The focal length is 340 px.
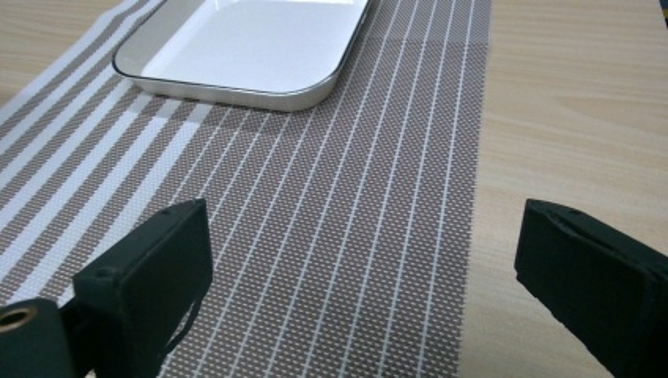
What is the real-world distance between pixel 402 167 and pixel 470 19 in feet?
0.437

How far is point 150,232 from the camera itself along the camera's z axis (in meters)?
0.070

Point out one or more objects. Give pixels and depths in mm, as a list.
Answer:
- mat [331,205]: 158 mm
- tray [243,48]: 234 mm

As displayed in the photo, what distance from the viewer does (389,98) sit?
0.637ft

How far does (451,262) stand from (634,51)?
176 millimetres

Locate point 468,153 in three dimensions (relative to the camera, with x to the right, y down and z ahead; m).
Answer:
(0.066, -0.017, 0.167)

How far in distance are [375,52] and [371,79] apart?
1.01 inches

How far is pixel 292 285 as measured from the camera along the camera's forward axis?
0.139m

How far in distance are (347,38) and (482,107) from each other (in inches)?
3.96

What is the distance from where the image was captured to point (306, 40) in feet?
0.760

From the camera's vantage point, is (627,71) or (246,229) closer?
(246,229)

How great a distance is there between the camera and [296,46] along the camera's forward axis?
22.8 centimetres

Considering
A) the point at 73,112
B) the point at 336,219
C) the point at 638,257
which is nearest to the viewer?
the point at 638,257

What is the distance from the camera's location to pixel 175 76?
0.226m

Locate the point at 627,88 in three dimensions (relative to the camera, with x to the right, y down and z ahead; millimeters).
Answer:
(156, -53, 180)

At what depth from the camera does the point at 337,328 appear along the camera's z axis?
0.128 m

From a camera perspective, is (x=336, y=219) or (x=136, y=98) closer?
(x=336, y=219)

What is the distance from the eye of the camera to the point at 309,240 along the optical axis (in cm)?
15.0
